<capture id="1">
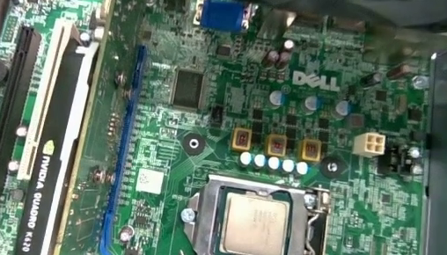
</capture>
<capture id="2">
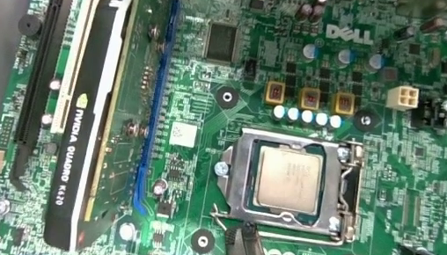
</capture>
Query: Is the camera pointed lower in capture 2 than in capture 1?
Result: yes
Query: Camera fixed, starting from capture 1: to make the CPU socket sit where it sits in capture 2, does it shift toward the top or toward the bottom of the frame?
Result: toward the top
